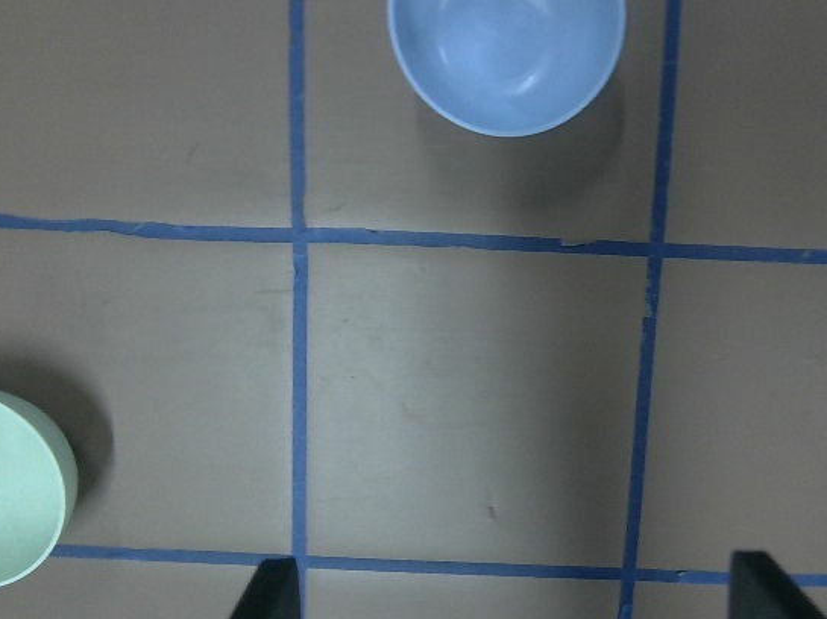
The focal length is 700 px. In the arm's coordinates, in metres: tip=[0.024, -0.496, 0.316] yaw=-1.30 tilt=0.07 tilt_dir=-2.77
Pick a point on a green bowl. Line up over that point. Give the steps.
Green bowl: pixel (20, 466)
Spot straight below the gripper: (469, 318)
Offset right in the picture ≈ -0.310 m
Offset up in the picture ≈ -0.098 m
Picture right, in the arm's axes = (cos(yaw), sin(yaw)) = (cos(-1.30), sin(-1.30)) = (0.267, -0.964)
Picture up, in the arm's axes = (-sin(yaw), cos(yaw)) = (0.964, 0.267)
Move = offset right · picture right + offset up · picture up = -0.310 · (0.267, -0.964) + (-0.098) · (0.964, 0.267) = (-0.177, 0.273) m
Target = tip + move = (0.024, -0.496) + (-0.177, 0.273) = (-0.153, -0.223) m
Length of the move = √((-0.177)² + 0.273²) = 0.325 m
Lined up before the move (within 0.02 m)? 0.325 ≥ 0.02, so no
